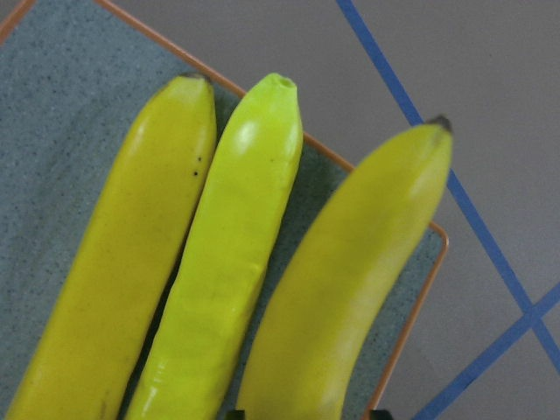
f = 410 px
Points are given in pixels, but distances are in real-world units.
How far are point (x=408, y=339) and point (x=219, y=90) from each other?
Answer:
It's about 18.4 cm.
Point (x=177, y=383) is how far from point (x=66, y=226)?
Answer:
~8.3 cm
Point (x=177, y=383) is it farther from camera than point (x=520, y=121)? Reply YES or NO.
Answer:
NO.
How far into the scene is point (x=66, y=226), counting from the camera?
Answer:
About 17.7 cm from the camera.
